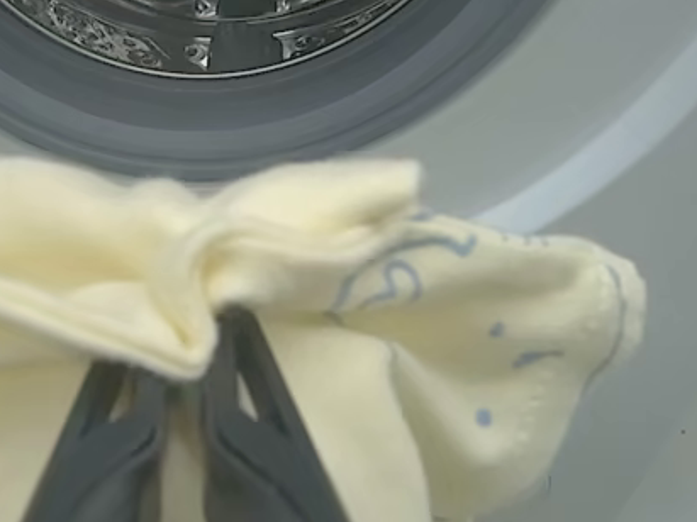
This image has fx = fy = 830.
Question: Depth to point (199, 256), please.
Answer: 106 mm

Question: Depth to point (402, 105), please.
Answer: 384 mm

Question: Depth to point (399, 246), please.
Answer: 123 mm

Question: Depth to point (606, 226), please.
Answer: 412 mm

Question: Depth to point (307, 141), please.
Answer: 394 mm

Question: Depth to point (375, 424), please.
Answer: 114 mm

